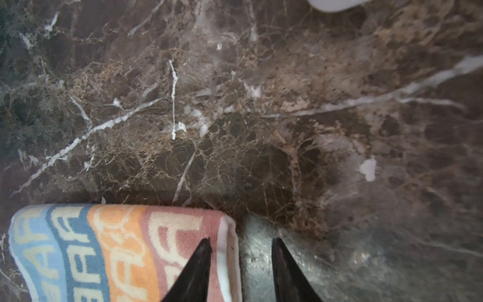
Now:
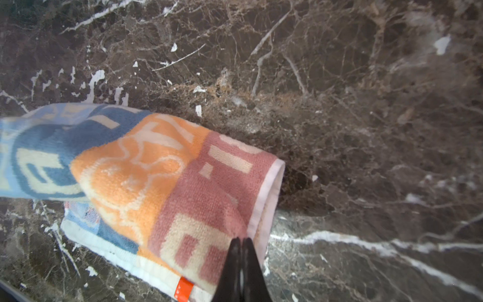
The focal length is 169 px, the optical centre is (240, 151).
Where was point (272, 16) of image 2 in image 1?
[180, 159]
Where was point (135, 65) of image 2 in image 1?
hidden
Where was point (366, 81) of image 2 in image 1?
[297, 221]
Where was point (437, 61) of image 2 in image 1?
[371, 189]
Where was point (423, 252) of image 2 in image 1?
out of view
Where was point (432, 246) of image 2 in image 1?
out of view
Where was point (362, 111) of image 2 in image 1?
[304, 255]
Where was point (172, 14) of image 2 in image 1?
[92, 167]
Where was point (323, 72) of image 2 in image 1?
[249, 214]
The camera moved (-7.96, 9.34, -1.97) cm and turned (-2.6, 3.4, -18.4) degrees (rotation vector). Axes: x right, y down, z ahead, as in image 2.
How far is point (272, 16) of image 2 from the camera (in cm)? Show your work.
Match in image 1: (180, 159)
Lens distortion: small, but non-square pixels can throw off triangulation
Depth by eye ≈ 14.6 cm
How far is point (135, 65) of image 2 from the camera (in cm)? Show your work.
Match in image 1: hidden, so can't triangulate
Depth by eye ≈ 19.1 cm
